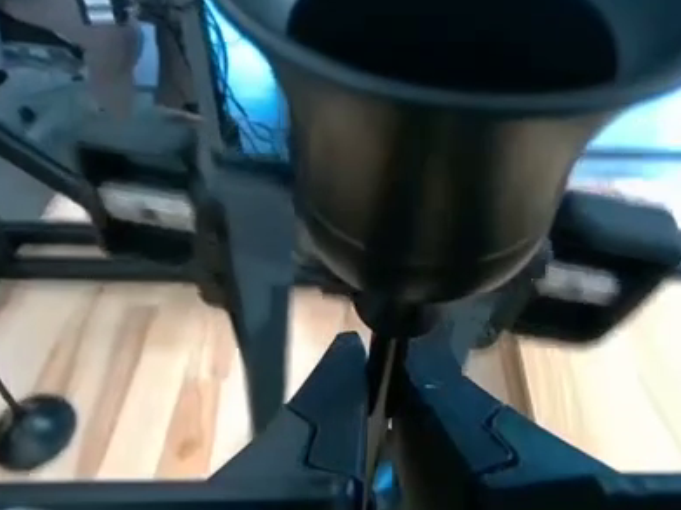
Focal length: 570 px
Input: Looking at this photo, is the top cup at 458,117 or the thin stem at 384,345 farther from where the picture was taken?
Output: thin stem
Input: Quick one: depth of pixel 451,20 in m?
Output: 0.085
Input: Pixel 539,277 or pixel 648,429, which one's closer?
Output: pixel 539,277
